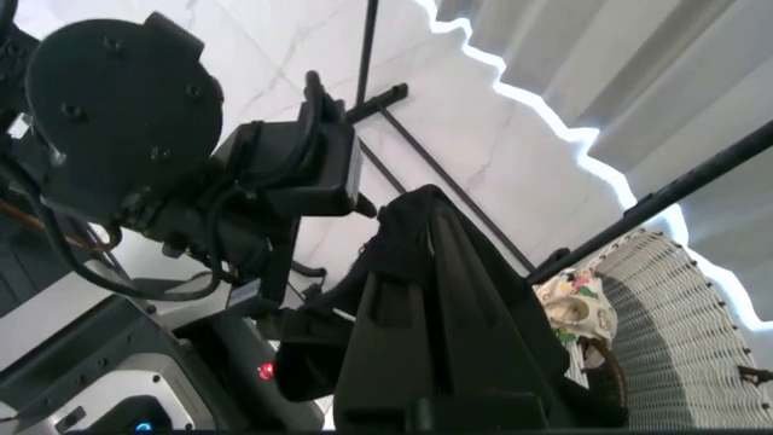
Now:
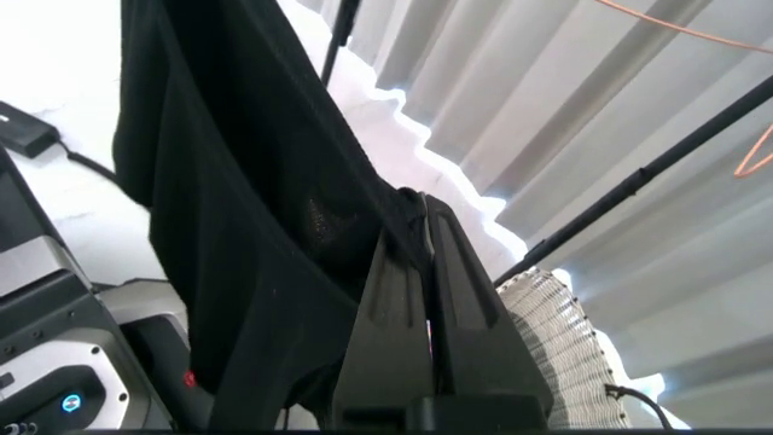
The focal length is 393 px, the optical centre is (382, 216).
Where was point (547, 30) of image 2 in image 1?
out of view
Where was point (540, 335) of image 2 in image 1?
[645, 301]
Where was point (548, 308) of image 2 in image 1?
[657, 272]
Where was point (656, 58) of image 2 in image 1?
out of view
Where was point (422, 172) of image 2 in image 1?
[495, 111]
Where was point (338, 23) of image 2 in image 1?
out of view
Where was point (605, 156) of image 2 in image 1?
[739, 69]
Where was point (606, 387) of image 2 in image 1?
[741, 369]
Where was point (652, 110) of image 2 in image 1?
out of view
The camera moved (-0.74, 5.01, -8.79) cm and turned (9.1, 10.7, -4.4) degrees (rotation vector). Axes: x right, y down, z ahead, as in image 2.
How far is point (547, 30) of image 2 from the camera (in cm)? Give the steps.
Match in image 1: out of view, so can't triangulate
Estimated depth ≈ 108.2 cm
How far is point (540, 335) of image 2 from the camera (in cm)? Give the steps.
Match in image 1: (645, 301)
Lens distortion: small
With the camera's turn undone = (645, 301) rotated by (-9.1, -10.7, 4.4) degrees = (550, 374)
Shift in y = 374 − 335 = 39 px
Pixels from centre = 374 − 216 = 158 px
Depth = (focal length × move down − pixels from centre × move ahead) / shift = (393 × 5.01 − 158 × (-8.79)) / 39 = (1968.93 − (-1388.82)) / 39 = 3357.75 / 39 = 86.1 cm
